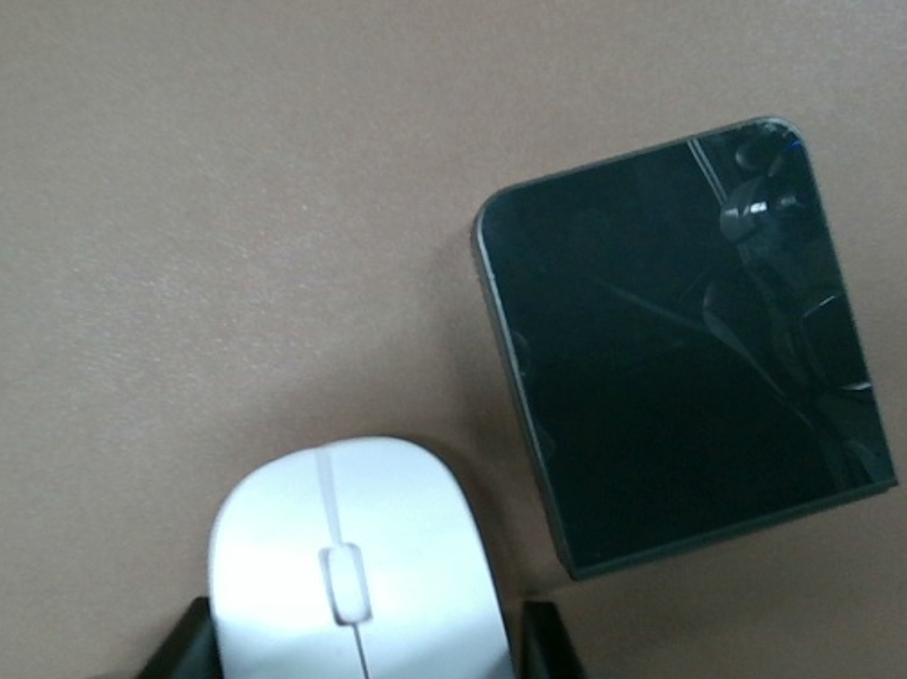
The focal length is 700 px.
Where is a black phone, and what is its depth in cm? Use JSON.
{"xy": [683, 352], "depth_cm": 14.2}
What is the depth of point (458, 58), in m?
0.159
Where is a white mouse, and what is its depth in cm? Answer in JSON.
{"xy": [347, 611], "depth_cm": 13.7}
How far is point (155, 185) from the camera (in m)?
0.158
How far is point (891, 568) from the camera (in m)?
0.162
